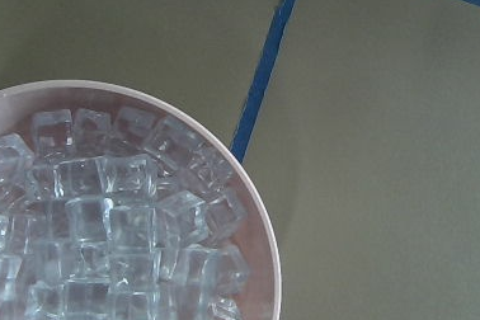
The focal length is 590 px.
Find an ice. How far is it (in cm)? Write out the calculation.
Location: (52, 127)
Edges: (50, 112), (54, 157)
Size in the image = sqrt((54 - 50)**2 + (157 - 112)**2) = 45 px
Real size ~ 2.5 cm
Distance from the camera = focal length * real size / size in the image = 590 * 2.5 / 45 = 32.8 cm
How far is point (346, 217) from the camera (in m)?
0.381
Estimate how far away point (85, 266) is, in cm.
32.1
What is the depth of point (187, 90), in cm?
37.6
